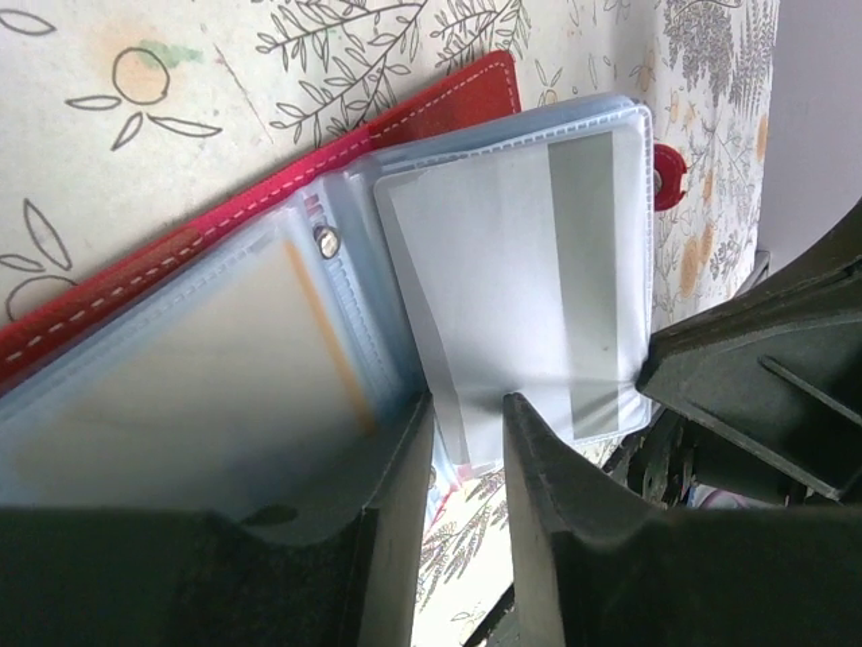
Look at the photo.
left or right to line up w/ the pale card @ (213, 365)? Left
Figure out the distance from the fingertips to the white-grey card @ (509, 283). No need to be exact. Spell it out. Four centimetres
